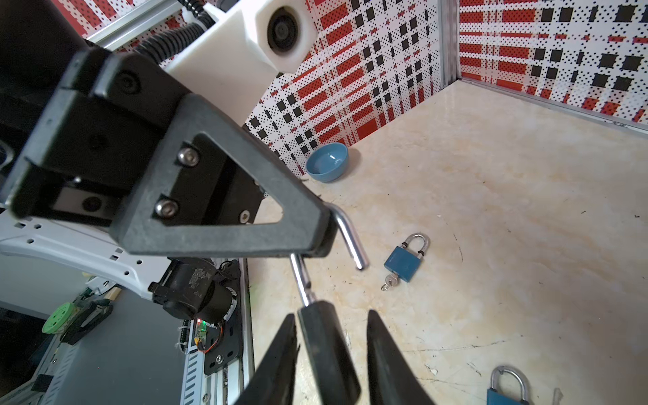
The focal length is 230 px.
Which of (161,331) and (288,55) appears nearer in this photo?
(288,55)

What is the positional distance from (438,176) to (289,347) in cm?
46.0

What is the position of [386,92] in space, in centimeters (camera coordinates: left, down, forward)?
(-17.1, -29.1, 66.7)

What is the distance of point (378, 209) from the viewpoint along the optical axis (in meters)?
0.465

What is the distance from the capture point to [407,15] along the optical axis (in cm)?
57.2

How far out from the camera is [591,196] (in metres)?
0.330

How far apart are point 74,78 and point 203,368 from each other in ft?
1.516

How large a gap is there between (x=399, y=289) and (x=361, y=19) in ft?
1.863

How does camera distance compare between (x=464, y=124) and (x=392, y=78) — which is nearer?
(x=464, y=124)

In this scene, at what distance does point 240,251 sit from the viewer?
0.080 metres

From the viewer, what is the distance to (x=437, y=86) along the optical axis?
28.08 inches

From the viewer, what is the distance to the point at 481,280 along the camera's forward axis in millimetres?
318

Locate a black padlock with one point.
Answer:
(326, 347)

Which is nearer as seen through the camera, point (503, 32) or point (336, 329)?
point (336, 329)

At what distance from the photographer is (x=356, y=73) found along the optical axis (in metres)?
0.608

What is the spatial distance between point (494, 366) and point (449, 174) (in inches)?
11.78

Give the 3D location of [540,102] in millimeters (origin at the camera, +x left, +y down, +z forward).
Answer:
(-457, -194, 489)

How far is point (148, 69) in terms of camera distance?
0.086 metres
